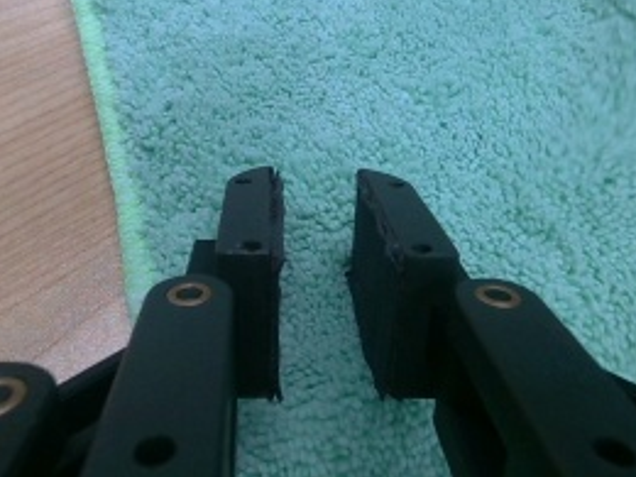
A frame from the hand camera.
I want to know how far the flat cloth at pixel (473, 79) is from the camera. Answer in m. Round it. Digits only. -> 0.13
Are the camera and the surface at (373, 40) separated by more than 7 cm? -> yes
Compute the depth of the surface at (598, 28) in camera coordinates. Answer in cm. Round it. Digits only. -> 15
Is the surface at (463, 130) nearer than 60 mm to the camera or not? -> no
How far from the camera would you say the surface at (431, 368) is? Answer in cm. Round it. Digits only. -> 8
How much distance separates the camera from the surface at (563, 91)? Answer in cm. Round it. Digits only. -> 14
